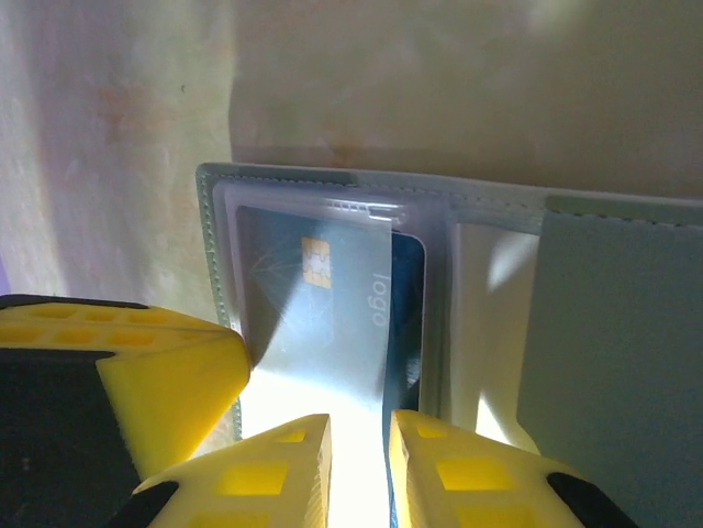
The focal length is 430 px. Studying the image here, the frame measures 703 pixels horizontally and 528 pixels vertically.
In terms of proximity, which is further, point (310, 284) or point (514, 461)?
point (310, 284)

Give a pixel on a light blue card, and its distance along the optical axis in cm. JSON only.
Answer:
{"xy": [319, 319], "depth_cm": 10.1}

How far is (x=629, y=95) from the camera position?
6.1 centimetres

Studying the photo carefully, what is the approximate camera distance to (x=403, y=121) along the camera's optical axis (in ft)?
0.284

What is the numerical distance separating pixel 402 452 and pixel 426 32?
76 millimetres

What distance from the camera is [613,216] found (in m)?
0.063

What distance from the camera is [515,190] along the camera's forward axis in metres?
0.073

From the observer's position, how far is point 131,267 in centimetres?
20.5

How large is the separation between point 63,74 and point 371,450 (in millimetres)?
220

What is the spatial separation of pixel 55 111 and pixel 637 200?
0.867 feet

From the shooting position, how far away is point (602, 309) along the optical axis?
65 mm

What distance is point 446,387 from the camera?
0.092 metres

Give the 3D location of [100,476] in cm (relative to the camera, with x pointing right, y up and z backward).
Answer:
(-5.5, -4.6, -9.2)

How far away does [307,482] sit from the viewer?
6.3cm

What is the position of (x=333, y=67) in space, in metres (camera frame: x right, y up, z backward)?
(-0.005, 0.044, -0.095)

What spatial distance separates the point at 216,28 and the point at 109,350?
0.090m

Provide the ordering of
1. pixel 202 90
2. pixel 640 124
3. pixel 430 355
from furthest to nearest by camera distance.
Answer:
pixel 202 90 → pixel 430 355 → pixel 640 124

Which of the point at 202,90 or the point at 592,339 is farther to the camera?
the point at 202,90
